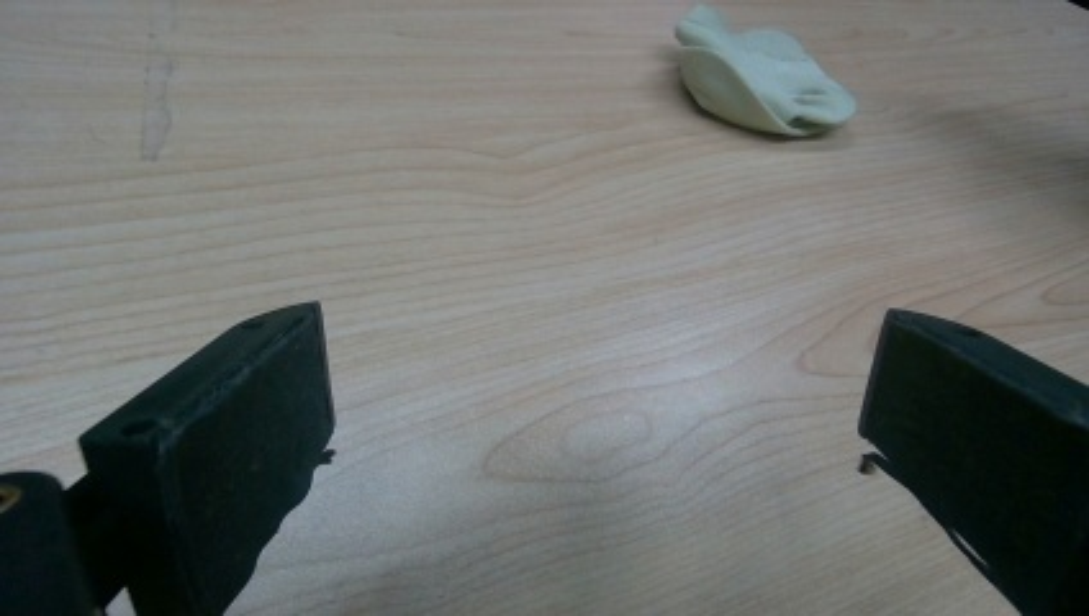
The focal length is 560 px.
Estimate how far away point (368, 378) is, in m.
0.142
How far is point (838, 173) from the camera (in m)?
0.244
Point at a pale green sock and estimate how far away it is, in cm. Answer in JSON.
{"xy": [753, 78], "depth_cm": 25.8}
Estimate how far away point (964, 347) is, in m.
0.074
